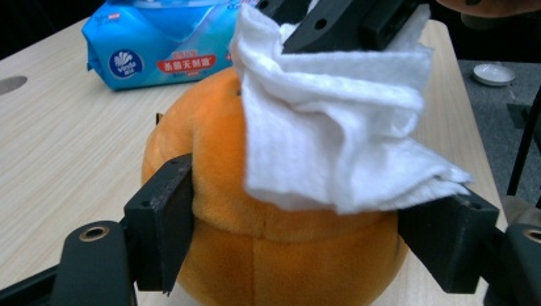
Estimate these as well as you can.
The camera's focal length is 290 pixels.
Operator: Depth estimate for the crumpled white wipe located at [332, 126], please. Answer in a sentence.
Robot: The depth of the crumpled white wipe located at [332, 126] is 0.056m.
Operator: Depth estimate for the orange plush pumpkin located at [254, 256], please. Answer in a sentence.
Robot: The depth of the orange plush pumpkin located at [254, 256] is 0.076m.
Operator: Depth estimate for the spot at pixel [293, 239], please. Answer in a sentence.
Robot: The depth of the spot at pixel [293, 239] is 0.074m.
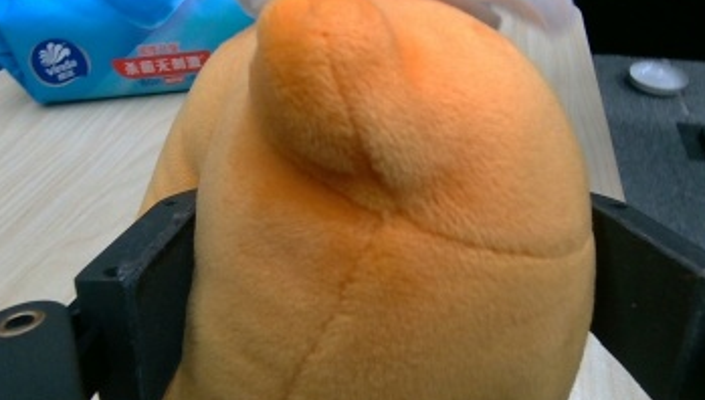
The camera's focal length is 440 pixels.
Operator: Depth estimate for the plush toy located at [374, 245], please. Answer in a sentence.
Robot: The depth of the plush toy located at [374, 245] is 0.058m.
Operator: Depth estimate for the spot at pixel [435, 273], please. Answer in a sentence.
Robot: The depth of the spot at pixel [435, 273] is 0.058m.
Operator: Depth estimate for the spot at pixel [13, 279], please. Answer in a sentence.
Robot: The depth of the spot at pixel [13, 279] is 0.193m.
